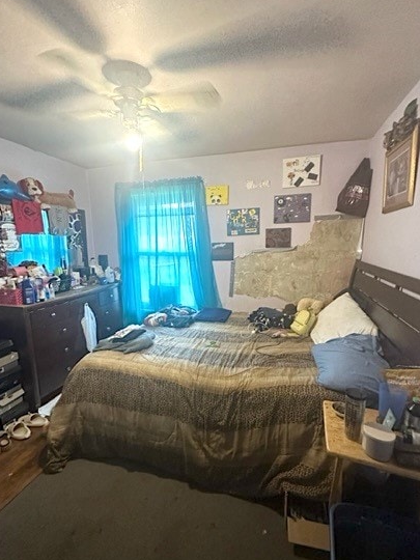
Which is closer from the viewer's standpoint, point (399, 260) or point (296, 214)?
point (399, 260)

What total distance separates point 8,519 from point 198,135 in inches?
119

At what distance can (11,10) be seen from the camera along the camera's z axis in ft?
3.94

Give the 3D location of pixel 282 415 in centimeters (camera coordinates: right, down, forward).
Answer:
(40, 74, 157)

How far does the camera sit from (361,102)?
6.92 feet

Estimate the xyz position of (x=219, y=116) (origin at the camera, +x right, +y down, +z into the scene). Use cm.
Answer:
(7, -125, 229)

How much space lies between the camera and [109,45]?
1.42 metres

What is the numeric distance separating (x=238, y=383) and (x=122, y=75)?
72.3 inches

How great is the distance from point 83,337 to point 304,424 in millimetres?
2352

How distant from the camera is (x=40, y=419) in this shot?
2.38 meters

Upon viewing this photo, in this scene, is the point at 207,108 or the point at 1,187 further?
the point at 1,187

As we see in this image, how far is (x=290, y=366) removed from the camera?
186cm

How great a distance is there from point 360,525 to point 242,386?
768 millimetres

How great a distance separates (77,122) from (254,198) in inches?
73.3

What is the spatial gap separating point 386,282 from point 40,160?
3508mm

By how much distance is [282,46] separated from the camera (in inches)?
57.6

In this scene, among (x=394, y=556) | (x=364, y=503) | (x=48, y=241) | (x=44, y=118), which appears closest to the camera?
(x=394, y=556)

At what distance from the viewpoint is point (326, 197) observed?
3115mm

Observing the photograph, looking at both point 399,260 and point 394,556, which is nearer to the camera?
point 394,556

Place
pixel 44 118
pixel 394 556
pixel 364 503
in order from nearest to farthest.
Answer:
1. pixel 394 556
2. pixel 364 503
3. pixel 44 118

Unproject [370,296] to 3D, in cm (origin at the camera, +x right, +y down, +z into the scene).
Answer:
(126, 13, 230)

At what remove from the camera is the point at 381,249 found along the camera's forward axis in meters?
2.42

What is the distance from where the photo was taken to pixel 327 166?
3071 millimetres
